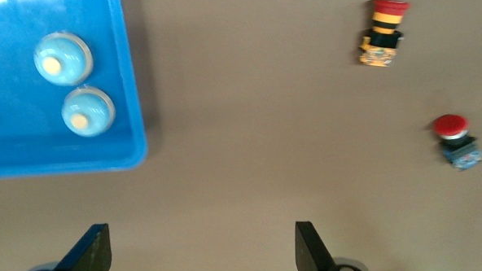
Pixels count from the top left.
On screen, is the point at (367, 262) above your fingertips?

no

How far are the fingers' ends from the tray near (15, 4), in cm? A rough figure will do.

38 cm

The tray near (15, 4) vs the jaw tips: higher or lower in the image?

higher

